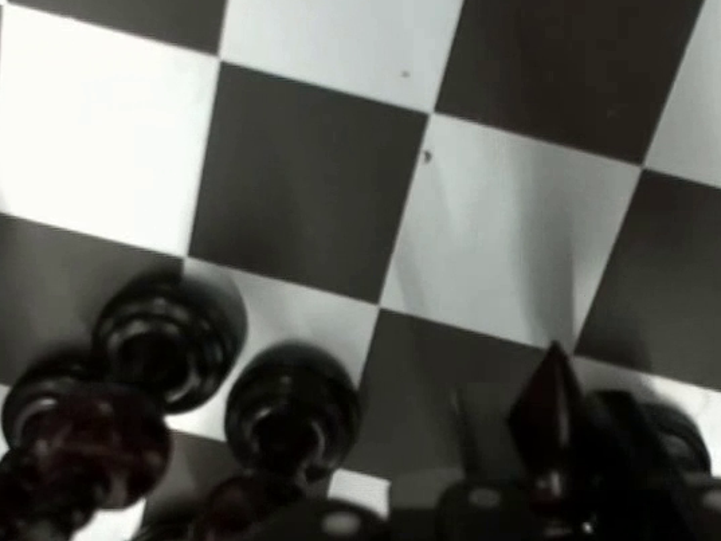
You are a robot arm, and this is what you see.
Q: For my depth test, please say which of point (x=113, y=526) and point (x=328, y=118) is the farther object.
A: point (x=113, y=526)
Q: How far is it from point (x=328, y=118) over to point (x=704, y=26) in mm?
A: 67 mm
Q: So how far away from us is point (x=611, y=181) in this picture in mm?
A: 183 mm
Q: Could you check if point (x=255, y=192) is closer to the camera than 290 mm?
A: yes
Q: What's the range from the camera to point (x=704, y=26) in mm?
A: 172 mm
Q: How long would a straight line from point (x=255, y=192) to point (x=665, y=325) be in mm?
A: 84 mm
